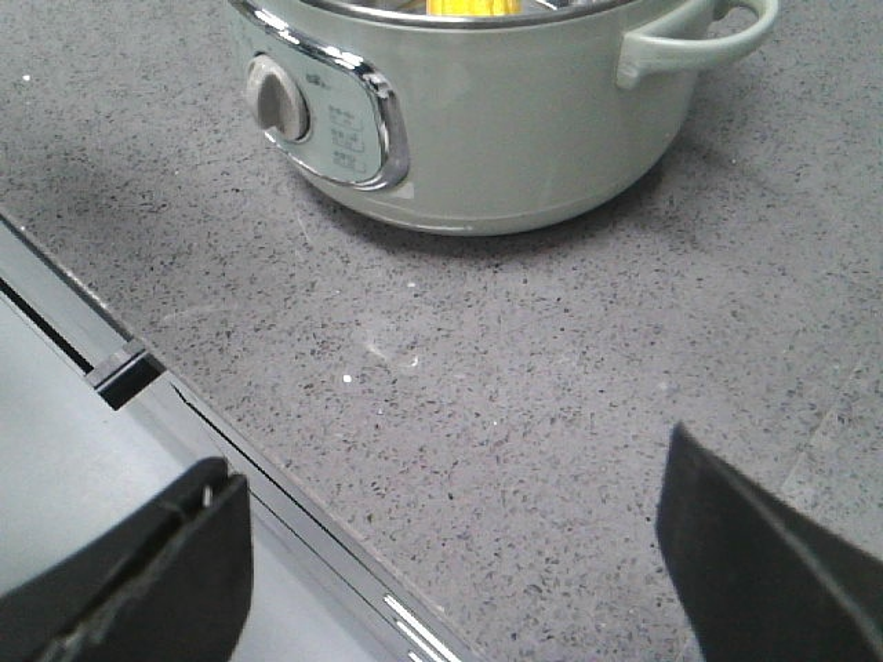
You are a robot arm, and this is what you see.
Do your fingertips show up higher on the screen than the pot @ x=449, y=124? no
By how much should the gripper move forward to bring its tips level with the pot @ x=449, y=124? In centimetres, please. around 19.5 cm
